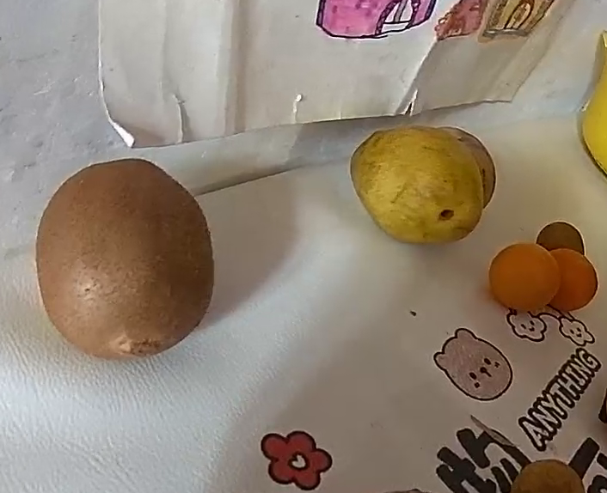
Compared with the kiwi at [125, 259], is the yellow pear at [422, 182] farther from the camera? yes
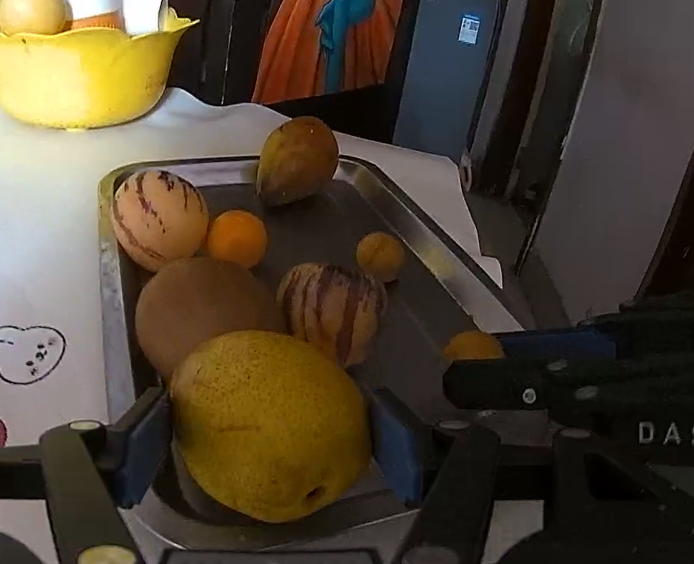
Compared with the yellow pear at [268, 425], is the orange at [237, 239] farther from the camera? yes
